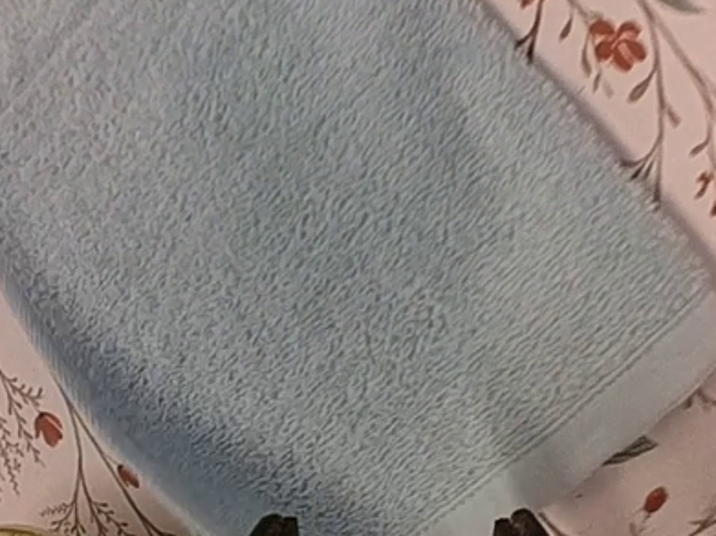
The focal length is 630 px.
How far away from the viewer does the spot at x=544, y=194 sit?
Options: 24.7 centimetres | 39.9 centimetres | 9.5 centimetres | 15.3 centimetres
15.3 centimetres
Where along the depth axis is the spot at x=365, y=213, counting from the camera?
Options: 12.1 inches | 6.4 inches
6.4 inches
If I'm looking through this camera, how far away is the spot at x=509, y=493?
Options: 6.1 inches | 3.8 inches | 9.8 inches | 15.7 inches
6.1 inches
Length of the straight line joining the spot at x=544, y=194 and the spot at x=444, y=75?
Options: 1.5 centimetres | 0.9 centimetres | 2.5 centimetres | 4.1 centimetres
4.1 centimetres
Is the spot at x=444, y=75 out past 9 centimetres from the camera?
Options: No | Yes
Yes
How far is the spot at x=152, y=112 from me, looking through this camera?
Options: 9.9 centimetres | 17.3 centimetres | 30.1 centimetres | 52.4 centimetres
17.3 centimetres
